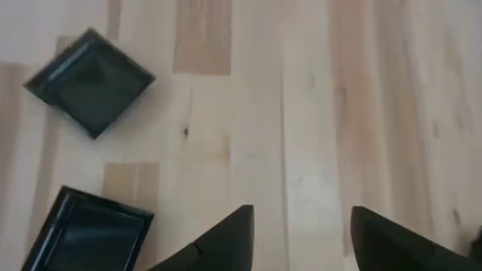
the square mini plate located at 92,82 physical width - 2.5 in
